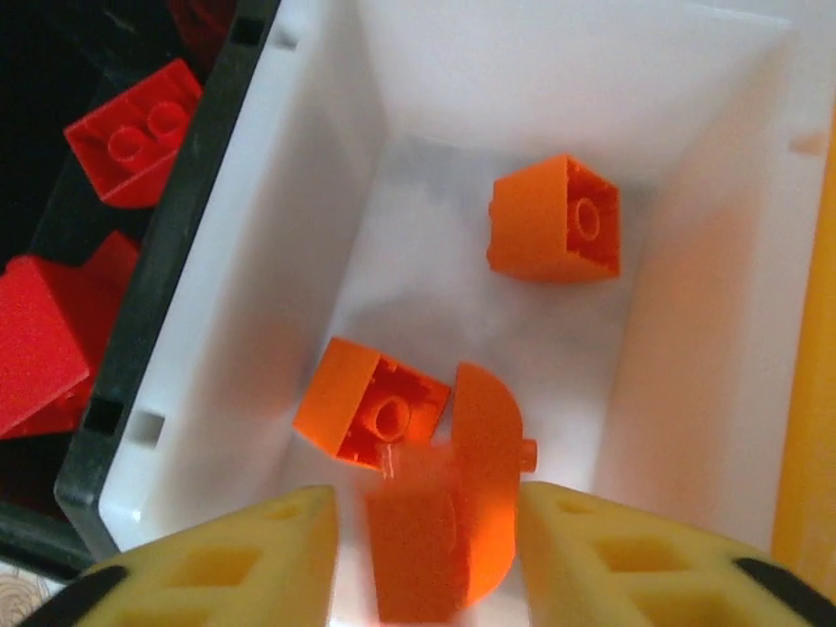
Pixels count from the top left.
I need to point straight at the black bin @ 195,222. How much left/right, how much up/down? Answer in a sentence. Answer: For the TCP to aim directly at the black bin @ 195,222, the required in-plane correction is 4.8 cm left and 4.4 cm up.
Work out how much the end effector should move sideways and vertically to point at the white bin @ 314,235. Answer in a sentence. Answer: To point right at the white bin @ 314,235, I need to shift 3.1 cm left and 3.1 cm up.
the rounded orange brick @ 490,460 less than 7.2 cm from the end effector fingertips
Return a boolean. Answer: True
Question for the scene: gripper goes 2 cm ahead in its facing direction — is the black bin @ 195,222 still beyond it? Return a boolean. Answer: True
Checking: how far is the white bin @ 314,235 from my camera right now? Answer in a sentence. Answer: The depth of the white bin @ 314,235 is 14.4 cm.
